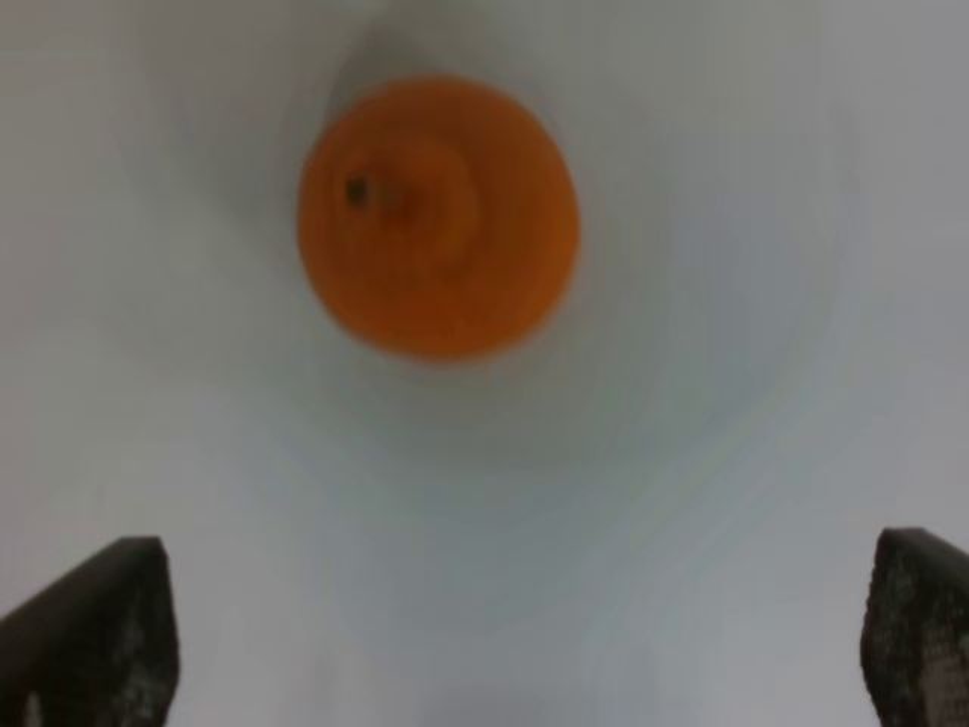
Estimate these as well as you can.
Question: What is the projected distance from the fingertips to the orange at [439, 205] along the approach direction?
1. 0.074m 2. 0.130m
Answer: 2

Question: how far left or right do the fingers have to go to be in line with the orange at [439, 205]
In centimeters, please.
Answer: 1.1cm to the left.

